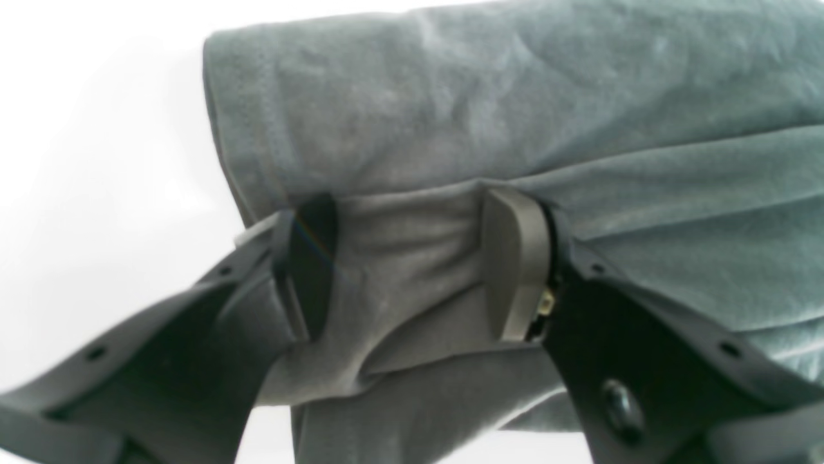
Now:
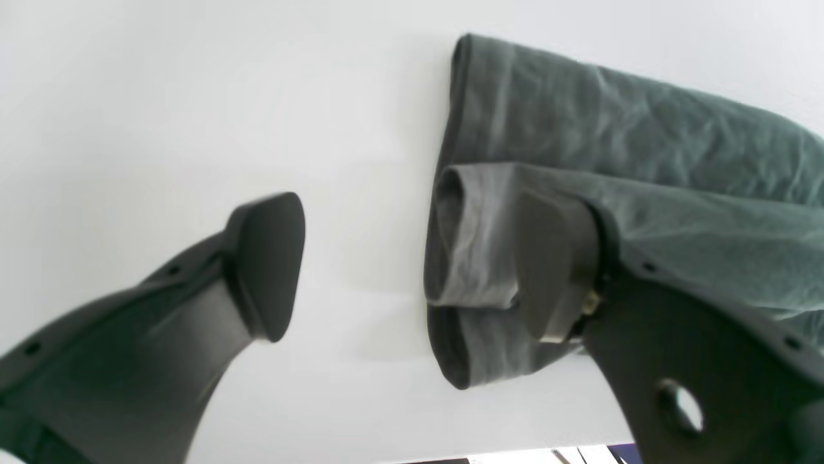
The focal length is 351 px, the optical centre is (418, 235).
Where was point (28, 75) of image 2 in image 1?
out of view
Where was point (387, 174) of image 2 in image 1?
[181, 247]
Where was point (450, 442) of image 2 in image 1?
out of view
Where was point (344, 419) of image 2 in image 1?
out of view
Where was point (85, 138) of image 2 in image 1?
out of view
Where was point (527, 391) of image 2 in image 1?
out of view
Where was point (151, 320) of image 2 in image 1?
on the gripper
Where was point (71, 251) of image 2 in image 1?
out of view
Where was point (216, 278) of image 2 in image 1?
on the gripper
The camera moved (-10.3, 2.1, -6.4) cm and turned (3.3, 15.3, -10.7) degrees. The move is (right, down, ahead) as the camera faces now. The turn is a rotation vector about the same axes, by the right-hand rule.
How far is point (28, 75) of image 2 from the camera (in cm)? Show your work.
In image 1: out of view, so can't triangulate
Depth by eye ≈ 13.7 cm
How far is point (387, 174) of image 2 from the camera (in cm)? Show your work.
In image 1: (181, 247)
Lens distortion: small
Corrected for the turn = (181, 247) rotated by (-3.3, -15.3, 10.7) degrees = (11, 207)
Shift in x = 11 - 387 = -376 px
Pixels from centre = 11 - 418 = -407 px
Depth = (focal length × move right - pixels from centre × move ahead) / shift = (351 × (-10.3) - (-407) × (-6.4)) / (-376) = (-3615.3 - 2604.8) / (-376) = -6220.1 / (-376) = 16.5 cm
